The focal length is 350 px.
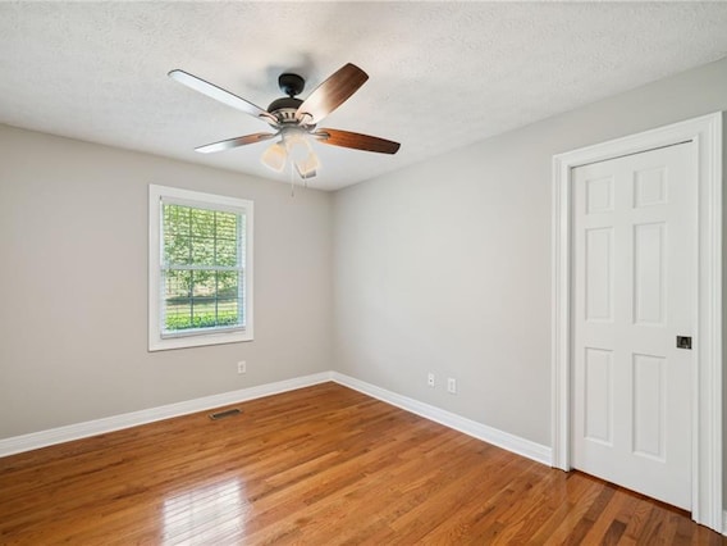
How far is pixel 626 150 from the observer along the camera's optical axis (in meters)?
2.29

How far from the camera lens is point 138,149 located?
3217mm

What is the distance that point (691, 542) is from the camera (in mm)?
1839

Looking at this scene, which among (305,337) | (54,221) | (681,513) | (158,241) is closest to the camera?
(681,513)

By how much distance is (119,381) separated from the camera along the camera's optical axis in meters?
3.16

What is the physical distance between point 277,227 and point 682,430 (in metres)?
3.96

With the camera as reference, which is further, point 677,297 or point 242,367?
point 242,367

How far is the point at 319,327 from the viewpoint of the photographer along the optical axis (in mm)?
4655

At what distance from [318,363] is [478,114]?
3443 millimetres

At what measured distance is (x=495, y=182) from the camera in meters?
2.97

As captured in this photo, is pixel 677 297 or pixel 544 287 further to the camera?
pixel 544 287

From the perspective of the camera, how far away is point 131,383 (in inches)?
127

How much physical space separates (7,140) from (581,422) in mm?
4850

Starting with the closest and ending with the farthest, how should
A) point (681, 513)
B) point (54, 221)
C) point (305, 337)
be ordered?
point (681, 513)
point (54, 221)
point (305, 337)

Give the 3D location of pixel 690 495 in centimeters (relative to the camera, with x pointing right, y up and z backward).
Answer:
(190, -129, -205)

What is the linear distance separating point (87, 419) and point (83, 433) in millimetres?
114

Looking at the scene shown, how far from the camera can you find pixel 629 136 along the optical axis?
228 cm

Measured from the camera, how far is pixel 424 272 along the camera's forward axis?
3.58 meters

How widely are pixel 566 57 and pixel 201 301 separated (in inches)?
145

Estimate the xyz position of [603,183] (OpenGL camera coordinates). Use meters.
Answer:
(1.66, 0.61, -2.43)

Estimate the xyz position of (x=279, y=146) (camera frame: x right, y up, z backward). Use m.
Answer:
(-0.54, 0.80, -2.20)

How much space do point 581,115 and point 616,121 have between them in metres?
0.23

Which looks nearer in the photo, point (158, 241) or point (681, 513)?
point (681, 513)
